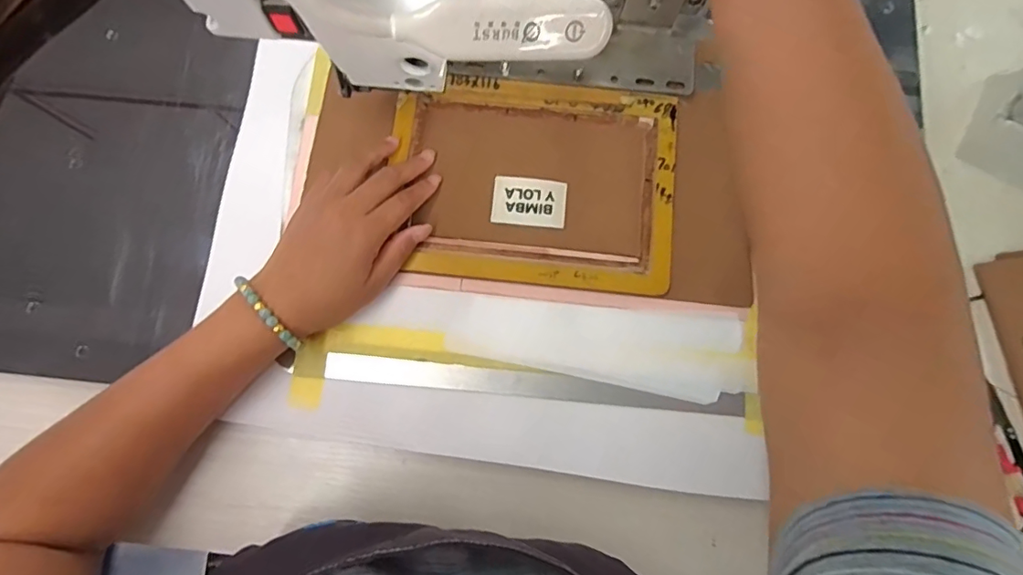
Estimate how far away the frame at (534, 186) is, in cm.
41.8
